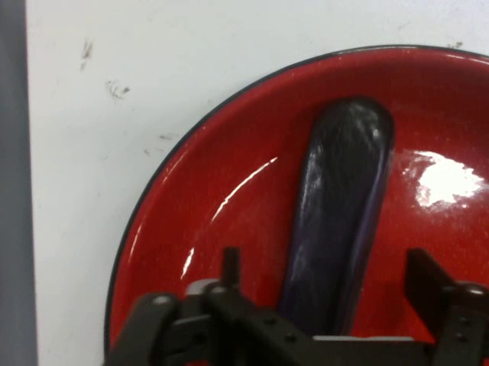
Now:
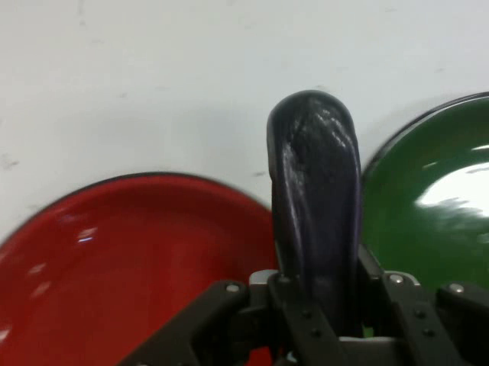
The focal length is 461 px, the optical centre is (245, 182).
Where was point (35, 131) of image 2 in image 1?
[141, 50]
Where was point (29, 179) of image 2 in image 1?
[148, 108]
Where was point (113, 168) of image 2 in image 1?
[251, 75]
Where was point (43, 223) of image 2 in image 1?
[197, 144]
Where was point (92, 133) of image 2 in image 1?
[214, 40]
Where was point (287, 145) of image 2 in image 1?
moved
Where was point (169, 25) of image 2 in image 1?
out of view
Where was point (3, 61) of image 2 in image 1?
out of view
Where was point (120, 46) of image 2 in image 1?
out of view
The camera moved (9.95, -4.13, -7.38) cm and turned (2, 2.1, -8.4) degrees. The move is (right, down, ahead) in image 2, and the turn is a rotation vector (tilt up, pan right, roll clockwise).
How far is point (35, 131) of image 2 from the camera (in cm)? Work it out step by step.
Match in image 1: (141, 50)
Lens distortion: small
Without the rotation = (141, 50) rotated by (-2, -2.1, 8.4) degrees = (144, 51)
Shift in x = 144 - 35 = 109 px
Pixels from centre = 144 - 245 = -101 px
Depth = (focal length · move right - pixels from centre · move ahead) / shift = (461 · 9.95 - (-101) · (-7.38)) / 109 = (4586.95 - 745.38) / 109 = 3841.57 / 109 = 35.2 cm
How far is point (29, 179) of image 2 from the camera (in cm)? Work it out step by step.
Match in image 1: (148, 108)
Lens distortion: small
Without the rotation = (148, 108) rotated by (-2, -2.1, 8.4) degrees = (142, 109)
Shift in x = 142 - 29 = 113 px
Pixels from centre = 142 - 245 = -103 px
Depth = (focal length · move right - pixels from centre · move ahead) / shift = (461 · 9.95 - (-103) · (-7.38)) / 113 = (4586.95 - 760.14) / 113 = 3826.81 / 113 = 33.9 cm
